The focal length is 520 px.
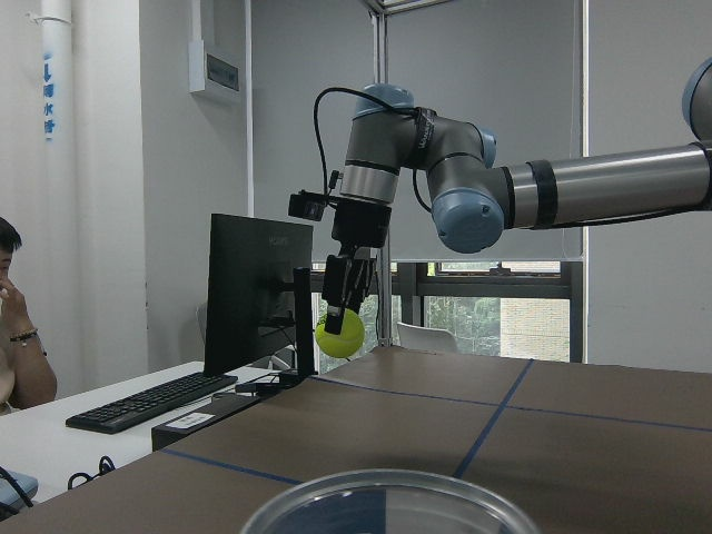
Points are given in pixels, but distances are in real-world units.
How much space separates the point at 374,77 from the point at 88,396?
1.128m

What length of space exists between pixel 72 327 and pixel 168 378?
3.660 ft

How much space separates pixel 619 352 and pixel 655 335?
0.162 m

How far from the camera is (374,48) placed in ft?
4.607

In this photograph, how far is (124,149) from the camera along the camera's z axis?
7.446 feet

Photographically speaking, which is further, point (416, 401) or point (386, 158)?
point (416, 401)

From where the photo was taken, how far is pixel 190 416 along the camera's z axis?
966 mm

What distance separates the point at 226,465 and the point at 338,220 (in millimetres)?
348

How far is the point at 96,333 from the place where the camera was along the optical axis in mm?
2363

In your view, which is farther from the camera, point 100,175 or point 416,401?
point 100,175

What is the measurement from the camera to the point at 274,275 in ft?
3.983

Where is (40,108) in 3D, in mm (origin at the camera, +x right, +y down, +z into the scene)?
(-1405, -717, 2292)

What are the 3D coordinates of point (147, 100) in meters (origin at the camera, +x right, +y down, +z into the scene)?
(-0.920, -0.743, 2.275)

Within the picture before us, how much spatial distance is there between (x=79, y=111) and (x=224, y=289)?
5.996ft

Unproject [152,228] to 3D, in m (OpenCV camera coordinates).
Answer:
(-0.901, -0.180, 2.292)

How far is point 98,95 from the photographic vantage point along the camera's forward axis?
7.560 feet

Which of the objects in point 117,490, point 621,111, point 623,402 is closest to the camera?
point 117,490

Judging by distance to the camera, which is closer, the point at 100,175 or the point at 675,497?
the point at 675,497

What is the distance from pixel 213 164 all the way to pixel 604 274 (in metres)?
1.948

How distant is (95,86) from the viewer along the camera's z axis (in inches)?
90.91

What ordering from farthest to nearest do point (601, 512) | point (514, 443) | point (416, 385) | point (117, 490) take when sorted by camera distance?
point (416, 385)
point (514, 443)
point (117, 490)
point (601, 512)

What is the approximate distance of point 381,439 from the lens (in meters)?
0.749

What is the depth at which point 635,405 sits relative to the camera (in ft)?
2.926
